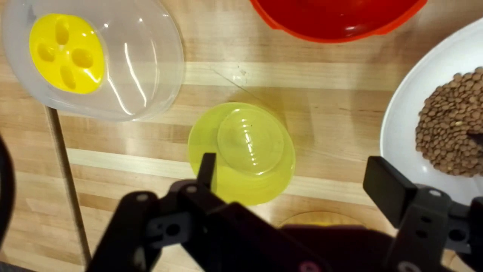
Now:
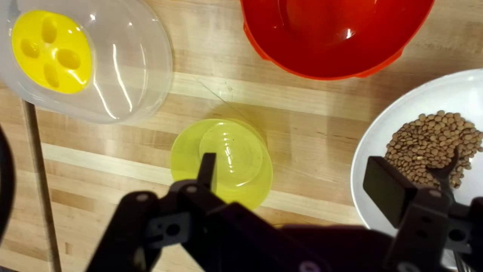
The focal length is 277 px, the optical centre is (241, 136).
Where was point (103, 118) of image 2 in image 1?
[119, 115]
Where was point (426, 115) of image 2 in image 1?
[462, 75]
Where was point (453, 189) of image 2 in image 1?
out of view
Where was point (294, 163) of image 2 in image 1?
[317, 144]
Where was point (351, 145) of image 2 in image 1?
[378, 119]
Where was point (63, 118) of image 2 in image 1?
[84, 121]
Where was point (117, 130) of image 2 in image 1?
[135, 128]
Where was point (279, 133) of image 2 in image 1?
[298, 113]
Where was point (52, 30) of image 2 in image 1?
[64, 31]
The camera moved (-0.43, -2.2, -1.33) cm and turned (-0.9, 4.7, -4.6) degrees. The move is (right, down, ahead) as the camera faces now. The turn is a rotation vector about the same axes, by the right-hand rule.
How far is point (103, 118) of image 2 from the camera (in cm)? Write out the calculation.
Same point in image 1: (119, 115)
Lens distortion: small
With the camera's turn undone = (119, 115) rotated by (0.9, -4.7, 4.6) degrees = (93, 99)
Parallax in y = 99 - 118 = -19 px
Pixels from centre = 99 - 136 = -37 px
Depth = (focal length × move down - pixels from centre × move ahead) / parallax = (277 × (-2.2) - (-37) × (-1.33)) / (-19) = (-609.4 - 49.21) / (-19) = -658.61 / (-19) = 34.7 cm
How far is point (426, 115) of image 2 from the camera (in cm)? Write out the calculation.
Same point in image 1: (462, 75)
Lens distortion: small
With the camera's turn undone = (462, 75) rotated by (0.9, -4.7, 4.6) degrees = (432, 90)
Parallax in y = 90 - 115 = -25 px
Pixels from centre = 90 - 136 = -46 px
Depth = (focal length × move down - pixels from centre × move ahead) / parallax = (277 × (-2.2) - (-46) × (-1.33)) / (-25) = (-609.4 - 61.18) / (-25) = -670.58 / (-25) = 26.8 cm
